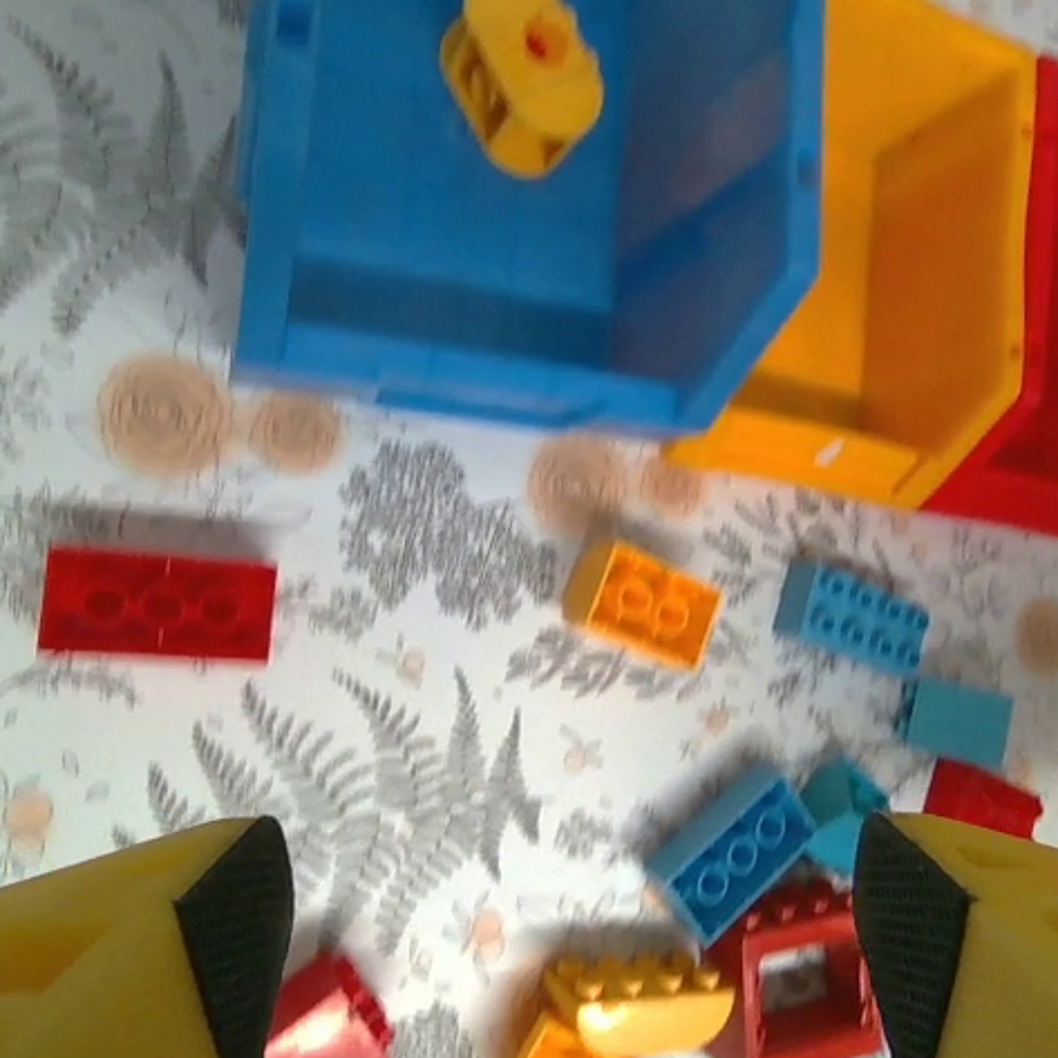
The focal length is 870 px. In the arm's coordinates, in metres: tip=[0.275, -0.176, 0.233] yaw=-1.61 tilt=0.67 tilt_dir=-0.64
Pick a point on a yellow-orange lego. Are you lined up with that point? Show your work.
Yellow-orange lego: at (629, 598)
Going straight down, the gripper lands at: (301, 694)
Gap right in the image ≈ 0.112 m
Gap up in the image ≈ 0.031 m
Image right, in the arm's axes = (cos(yaw), sin(yaw)) = (cos(-1.61), sin(-1.61)) = (-0.039, -0.999)
Image up, in the arm's axes = (-sin(yaw), cos(yaw)) = (0.999, -0.039)
Move = gap right * image right + gap up * image up = 0.112 * (-0.039, -0.999) + 0.031 * (0.999, -0.039) = (0.027, -0.113) m
Goal = tip + move = (0.275, -0.176) + (0.027, -0.113) = (0.302, -0.289) m
Distance to move = sqrt(0.027^2 + (-0.113)^2) = 0.116 m
Lined up (within 0.02 m)? 0.116 >= 0.02, so no
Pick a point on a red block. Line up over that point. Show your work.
Red block: at (108, 602)
Going straight down, the gripper lands at: (301, 694)
Gap right in the image ≈ -0.058 m
Gap up in the image ≈ 0.031 m
Image right, in the arm's axes = (cos(yaw), sin(yaw)) = (cos(-1.61), sin(-1.61)) = (-0.039, -0.999)
Image up, in the arm's axes = (-sin(yaw), cos(yaw)) = (0.999, -0.039)
Move = gap right * image right + gap up * image up = -0.058 * (-0.039, -0.999) + 0.031 * (0.999, -0.039) = (0.033, 0.057) m
Goal = tip + move = (0.275, -0.176) + (0.033, 0.057) = (0.308, -0.119) m
Distance to move = sqrt(0.033^2 + 0.057^2) = 0.066 m
Already lined up (within 0.02 m)? 0.066 >= 0.02, so no
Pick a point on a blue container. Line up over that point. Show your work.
Blue container: at (609, 291)
Going straight down, the gripper lands at: (301, 694)
Gap right in the image ≈ 0.114 m
Gap up in the image ≈ 0.152 m
Image right, in the arm's axes = (cos(yaw), sin(yaw)) = (cos(-1.61), sin(-1.61)) = (-0.039, -0.999)
Image up, in the arm's axes = (-sin(yaw), cos(yaw)) = (0.999, -0.039)
Move = gap right * image right + gap up * image up = 0.114 * (-0.039, -0.999) + 0.152 * (0.999, -0.039) = (0.147, -0.120) m
Goal = tip + move = (0.275, -0.176) + (0.147, -0.120) = (0.422, -0.296) m
Distance to move = sqrt(0.147^2 + (-0.120)^2) = 0.190 m
Already lined up (within 0.02 m)? 0.190 >= 0.02, so no
